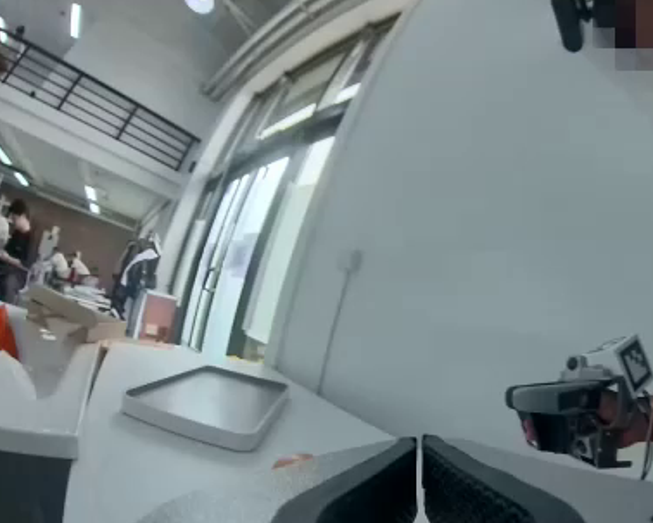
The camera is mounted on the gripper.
Query: Depth estimate for the tray located at [204, 404], please. (Unit: centimetres)
Result: 50.3
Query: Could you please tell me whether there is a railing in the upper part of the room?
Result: Yes, there is a dark metal railing along an upper level on the left.
Query: Could you check which is nearer to the camera, the surface at [235, 441] or the surface at [539, 320]?
Result: surface at [235, 441]
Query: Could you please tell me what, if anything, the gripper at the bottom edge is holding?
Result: The gripper does not appear to be holding anything.
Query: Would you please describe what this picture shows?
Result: A tilted view from a gripper shows a shallow grey tray on a white table beside a pale wall and tall windows, with another gripper-like device at the right and people in the background at the left.
